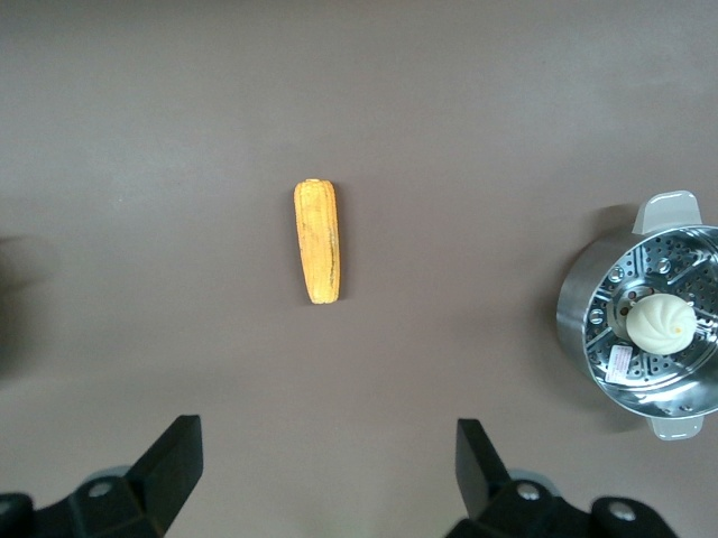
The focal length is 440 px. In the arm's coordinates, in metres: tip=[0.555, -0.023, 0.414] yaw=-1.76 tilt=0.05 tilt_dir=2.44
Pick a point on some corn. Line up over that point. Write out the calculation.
Corn: pixel (315, 201)
Where the gripper would land: (358, 265)
Error right in the picture ≈ -0.050 m
Error up in the picture ≈ 0.084 m
Picture right, in the arm's axes = (cos(yaw), sin(yaw)) = (cos(-1.76), sin(-1.76)) = (-0.188, -0.982)
Picture up, in the arm's axes = (-sin(yaw), cos(yaw)) = (0.982, -0.188)
Move = error right × picture right + error up × picture up = -0.050 × (-0.188, -0.982) + 0.084 × (0.982, -0.188) = (0.092, 0.033) m
Target = tip + move = (0.555, -0.023) + (0.092, 0.033) = (0.647, 0.010) m
Length of the move = √(0.092² + 0.033²) = 0.098 m
Lined up before the move (within 0.02 m)? 0.098 ≥ 0.02, so no
